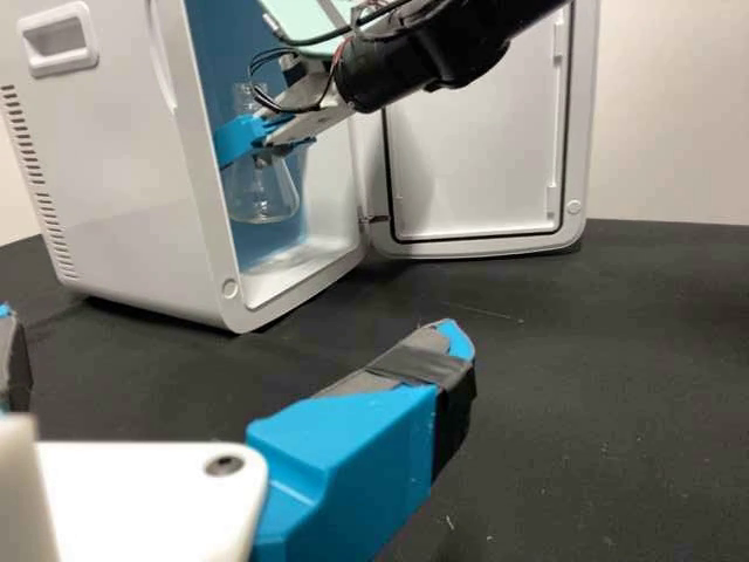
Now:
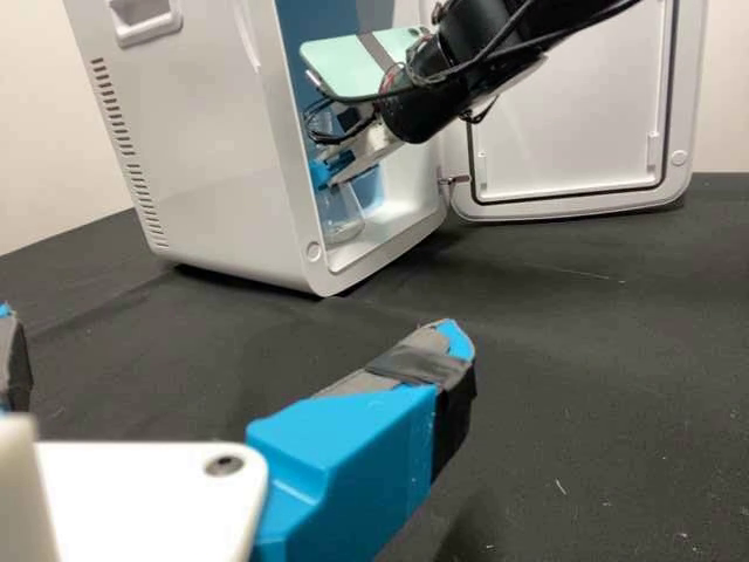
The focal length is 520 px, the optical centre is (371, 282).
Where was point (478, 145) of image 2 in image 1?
[396, 187]
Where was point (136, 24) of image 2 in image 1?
[50, 55]
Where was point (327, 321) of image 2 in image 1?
[241, 358]
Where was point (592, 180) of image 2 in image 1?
[500, 224]
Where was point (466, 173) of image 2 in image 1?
[385, 213]
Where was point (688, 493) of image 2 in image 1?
[562, 522]
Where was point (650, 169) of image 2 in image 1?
[549, 216]
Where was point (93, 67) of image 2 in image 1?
[3, 93]
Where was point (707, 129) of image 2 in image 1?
[601, 180]
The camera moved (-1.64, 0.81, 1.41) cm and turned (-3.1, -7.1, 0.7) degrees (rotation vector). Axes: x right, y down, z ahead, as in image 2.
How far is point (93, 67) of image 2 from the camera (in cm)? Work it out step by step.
In image 1: (3, 93)
Lens distortion: too large to triangulate
Depth by eye ≈ 56.2 cm
